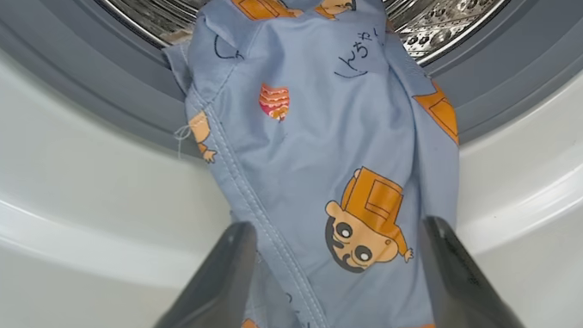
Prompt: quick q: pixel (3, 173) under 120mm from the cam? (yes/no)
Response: no

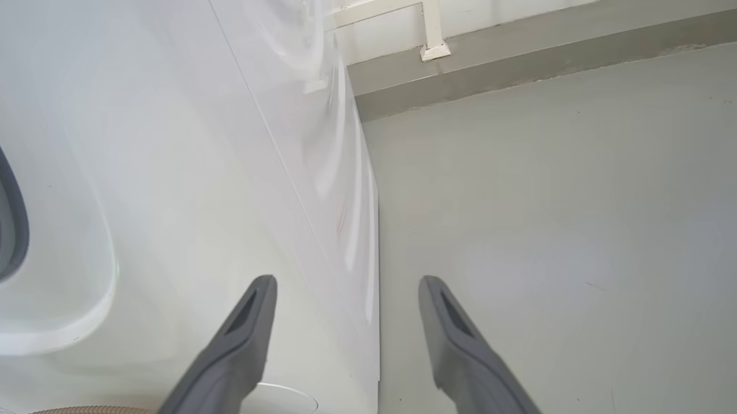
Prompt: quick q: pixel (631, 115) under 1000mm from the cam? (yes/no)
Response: yes

